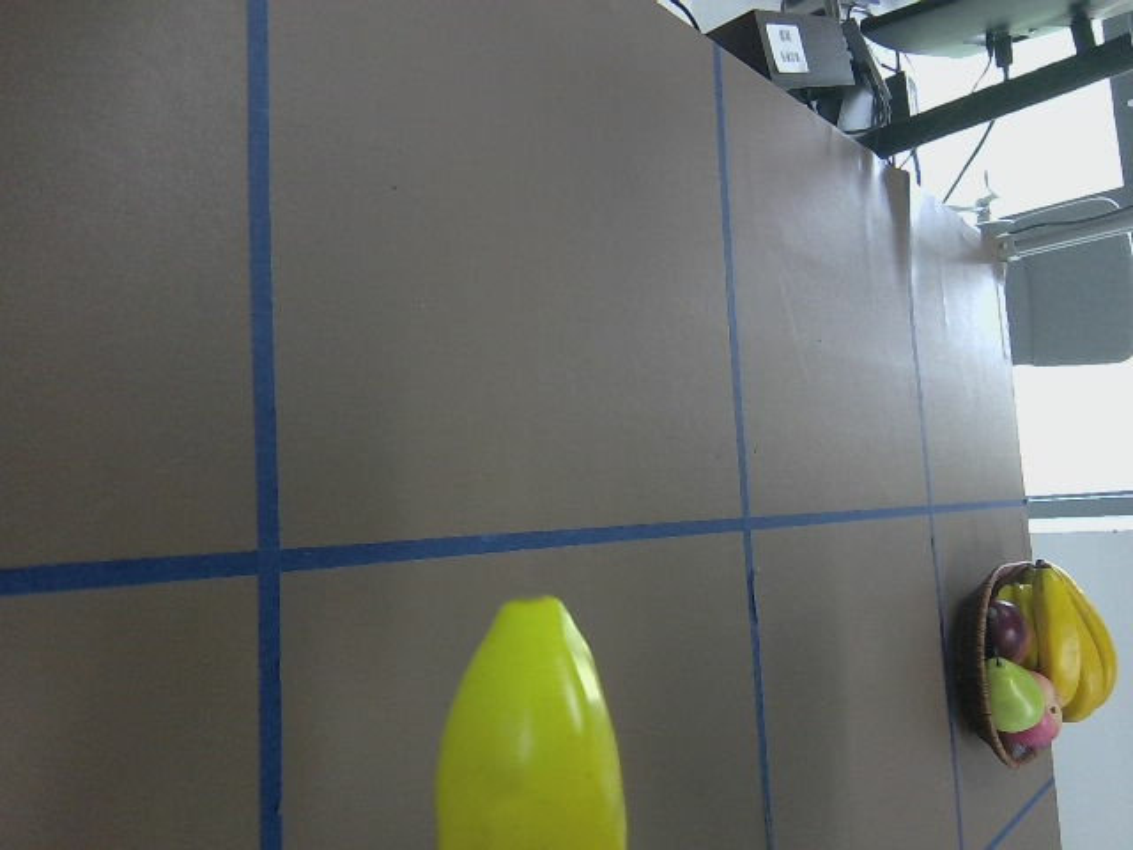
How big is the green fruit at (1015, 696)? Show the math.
True span: about 7.0 cm
Edges: (1012, 663), (1020, 730)
Span in pixels = sqrt((1020 - 1012)^2 + (730 - 663)^2) = 67 px
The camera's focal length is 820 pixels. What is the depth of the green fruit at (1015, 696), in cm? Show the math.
Distance from the camera = focal length * true span / span in pixels = 820 * 7.0 / 67 = 85.7 cm
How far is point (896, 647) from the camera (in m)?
0.822
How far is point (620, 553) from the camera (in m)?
0.525
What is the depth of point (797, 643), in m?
0.677
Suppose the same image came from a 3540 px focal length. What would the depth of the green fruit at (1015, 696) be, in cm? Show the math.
Distance from the camera = focal length * true span / span in pixels = 3540 * 7.0 / 67 = 369.9 cm
